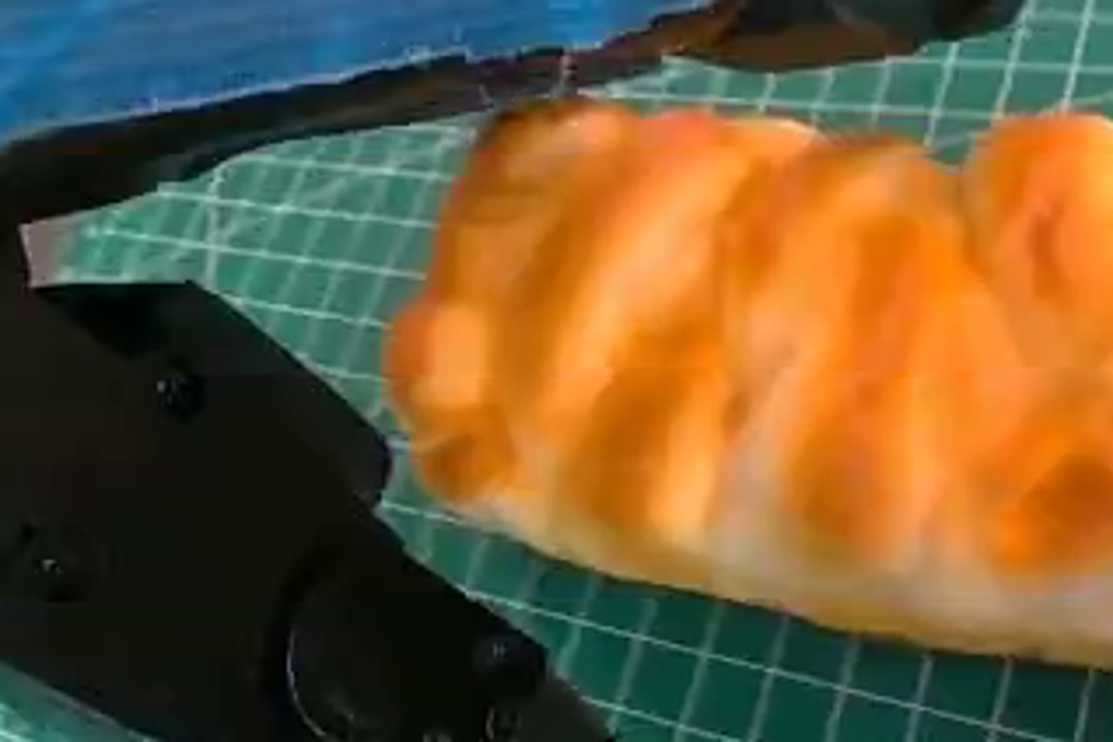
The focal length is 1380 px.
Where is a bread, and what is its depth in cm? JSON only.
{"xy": [852, 386], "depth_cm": 14.4}
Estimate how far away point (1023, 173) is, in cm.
14.5
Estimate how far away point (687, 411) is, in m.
0.152
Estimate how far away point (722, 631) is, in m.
0.178
